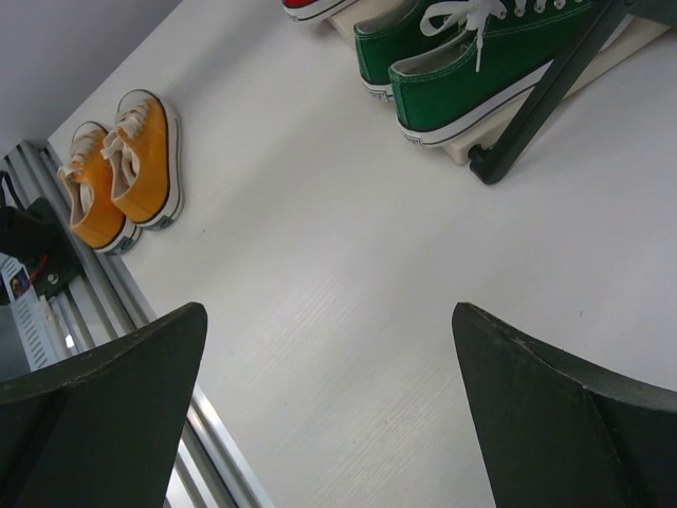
Operator: Could a parallel gripper set to 20 cm close around the orange shoe at (144, 138)?
Robot: Yes.
